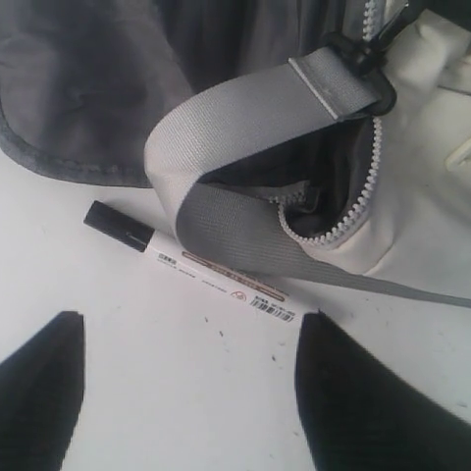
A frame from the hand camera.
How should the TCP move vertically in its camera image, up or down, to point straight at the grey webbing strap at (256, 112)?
up
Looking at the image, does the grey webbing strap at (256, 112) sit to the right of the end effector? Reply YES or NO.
YES
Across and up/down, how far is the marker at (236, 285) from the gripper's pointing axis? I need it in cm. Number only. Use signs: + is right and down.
2.2, 4.9
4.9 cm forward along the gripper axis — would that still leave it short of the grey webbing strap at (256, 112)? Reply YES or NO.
YES
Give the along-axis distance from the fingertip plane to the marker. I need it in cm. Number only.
11.8
